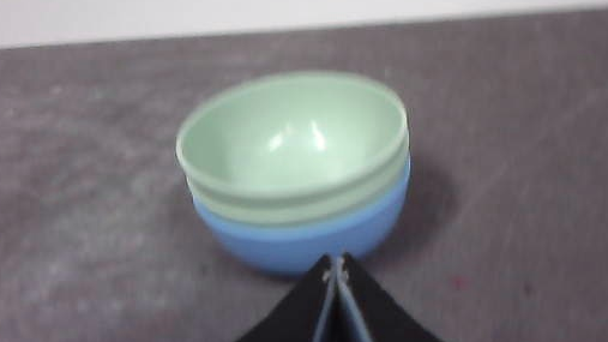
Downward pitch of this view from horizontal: 31 degrees
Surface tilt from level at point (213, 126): 82 degrees
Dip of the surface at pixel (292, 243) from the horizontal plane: 82 degrees
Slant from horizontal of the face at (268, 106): 85 degrees
